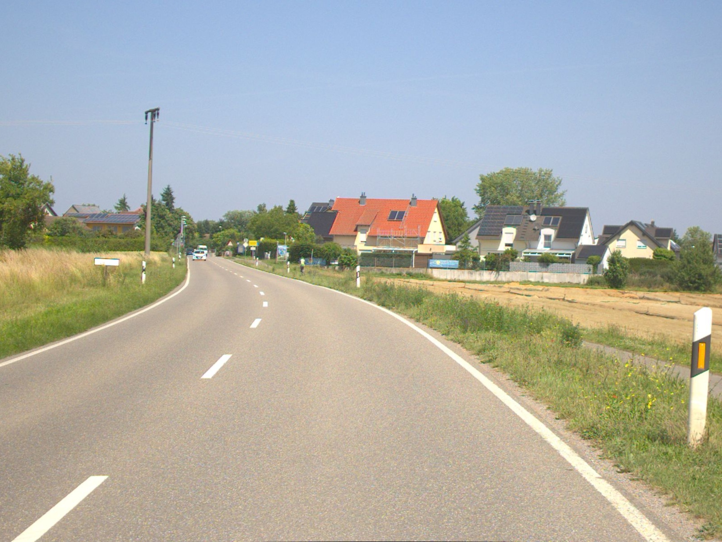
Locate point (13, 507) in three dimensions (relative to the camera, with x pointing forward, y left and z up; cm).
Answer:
(918, 205, -139)

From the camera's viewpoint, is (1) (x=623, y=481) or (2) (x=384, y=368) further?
(2) (x=384, y=368)

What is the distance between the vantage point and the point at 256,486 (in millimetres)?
10123

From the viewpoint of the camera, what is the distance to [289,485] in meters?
10.0

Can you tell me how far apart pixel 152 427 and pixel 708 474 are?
5142mm

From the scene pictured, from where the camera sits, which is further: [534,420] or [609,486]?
[534,420]

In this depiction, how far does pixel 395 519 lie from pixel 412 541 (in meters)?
0.71

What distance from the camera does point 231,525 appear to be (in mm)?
8635

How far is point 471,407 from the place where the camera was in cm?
1492

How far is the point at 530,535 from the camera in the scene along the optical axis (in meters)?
8.29

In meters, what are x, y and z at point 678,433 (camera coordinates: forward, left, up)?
(11.40, -2.34, -1.20)

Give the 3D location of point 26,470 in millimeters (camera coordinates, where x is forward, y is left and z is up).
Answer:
(10892, 2351, -1389)

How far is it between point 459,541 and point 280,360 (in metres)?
13.1

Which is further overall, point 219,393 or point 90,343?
point 90,343

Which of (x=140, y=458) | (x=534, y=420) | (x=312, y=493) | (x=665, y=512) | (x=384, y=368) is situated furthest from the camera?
(x=384, y=368)

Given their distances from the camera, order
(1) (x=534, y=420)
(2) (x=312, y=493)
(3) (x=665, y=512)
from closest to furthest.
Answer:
1. (3) (x=665, y=512)
2. (2) (x=312, y=493)
3. (1) (x=534, y=420)

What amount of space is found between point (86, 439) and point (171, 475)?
88.6 inches

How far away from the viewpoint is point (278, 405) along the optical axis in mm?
15165

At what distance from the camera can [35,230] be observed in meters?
76.1

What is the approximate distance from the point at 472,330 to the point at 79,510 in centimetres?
1720

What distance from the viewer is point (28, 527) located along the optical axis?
27.9 feet

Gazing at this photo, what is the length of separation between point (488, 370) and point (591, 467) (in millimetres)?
8767

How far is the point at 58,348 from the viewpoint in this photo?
2393 centimetres
